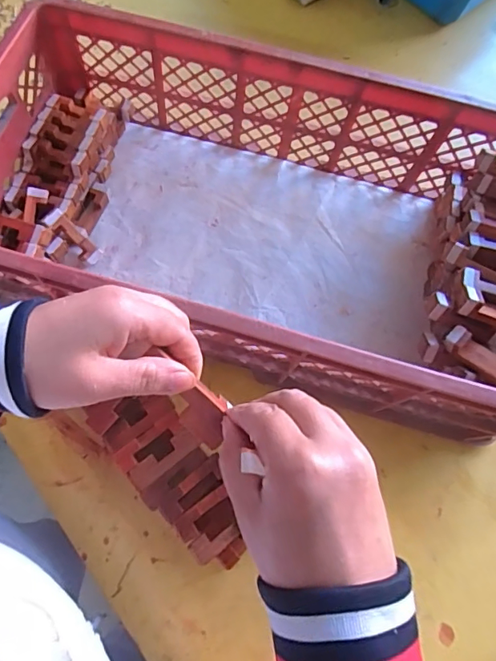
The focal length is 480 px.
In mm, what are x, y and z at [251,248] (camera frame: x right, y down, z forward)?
(4, -108, 607)

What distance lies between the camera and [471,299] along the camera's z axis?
1.591 feet

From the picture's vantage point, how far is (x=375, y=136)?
56.9 cm

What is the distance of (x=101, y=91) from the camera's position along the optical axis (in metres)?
0.60

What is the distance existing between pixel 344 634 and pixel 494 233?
0.46 m

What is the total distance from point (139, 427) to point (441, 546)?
0.34 metres

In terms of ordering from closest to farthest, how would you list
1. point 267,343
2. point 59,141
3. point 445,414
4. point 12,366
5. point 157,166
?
point 12,366
point 267,343
point 445,414
point 59,141
point 157,166

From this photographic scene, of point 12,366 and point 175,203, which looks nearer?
point 12,366

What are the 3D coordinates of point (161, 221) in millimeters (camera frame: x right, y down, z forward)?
(-114, -146, 611)

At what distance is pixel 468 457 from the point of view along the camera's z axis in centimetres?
57.4

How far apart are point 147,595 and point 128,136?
21.77 inches

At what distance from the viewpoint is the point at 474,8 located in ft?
2.47

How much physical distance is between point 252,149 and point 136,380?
48.3 cm

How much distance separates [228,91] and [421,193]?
0.30m

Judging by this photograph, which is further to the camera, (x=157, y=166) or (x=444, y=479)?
(x=157, y=166)

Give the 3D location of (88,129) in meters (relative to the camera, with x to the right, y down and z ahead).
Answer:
(-0.198, -0.251, 0.557)

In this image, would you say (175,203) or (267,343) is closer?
(267,343)

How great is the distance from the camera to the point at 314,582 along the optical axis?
0.21 metres

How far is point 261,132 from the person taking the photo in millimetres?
610

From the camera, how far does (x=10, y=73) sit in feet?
1.58

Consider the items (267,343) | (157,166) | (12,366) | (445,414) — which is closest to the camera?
(12,366)

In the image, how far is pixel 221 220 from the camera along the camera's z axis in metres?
0.61

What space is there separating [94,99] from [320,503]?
24.23 inches
